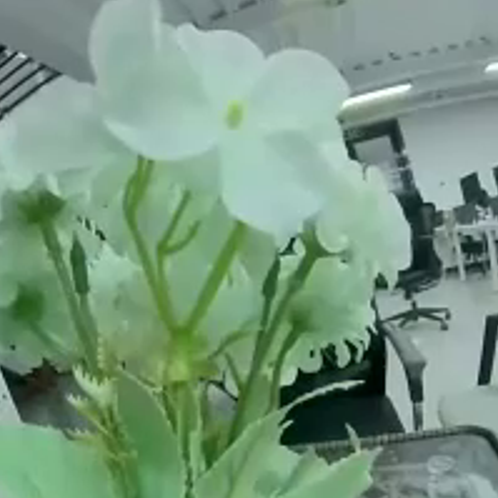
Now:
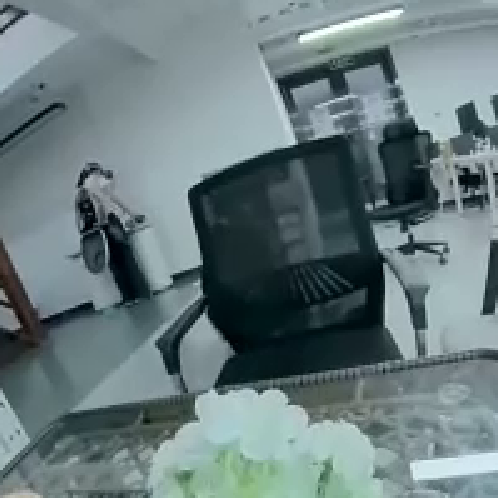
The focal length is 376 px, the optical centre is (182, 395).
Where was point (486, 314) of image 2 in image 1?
[481, 384]
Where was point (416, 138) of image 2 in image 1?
[421, 209]
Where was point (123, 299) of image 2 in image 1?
hidden
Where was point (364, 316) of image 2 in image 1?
[366, 385]
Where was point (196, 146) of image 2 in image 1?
hidden
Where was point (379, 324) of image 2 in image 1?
[380, 393]
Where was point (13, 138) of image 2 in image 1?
hidden
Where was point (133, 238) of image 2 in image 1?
hidden
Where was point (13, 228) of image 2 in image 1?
hidden
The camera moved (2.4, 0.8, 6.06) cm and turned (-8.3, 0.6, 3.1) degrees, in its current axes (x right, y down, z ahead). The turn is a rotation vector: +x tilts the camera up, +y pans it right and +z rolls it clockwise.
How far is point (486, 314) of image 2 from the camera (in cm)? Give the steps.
In image 1: (481, 384)
Lens distortion: too large to triangulate
Depth ≈ 80.3 cm
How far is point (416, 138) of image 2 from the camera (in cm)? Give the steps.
In image 1: (421, 209)
Lens distortion: too large to triangulate
Depth ≈ 240.1 cm
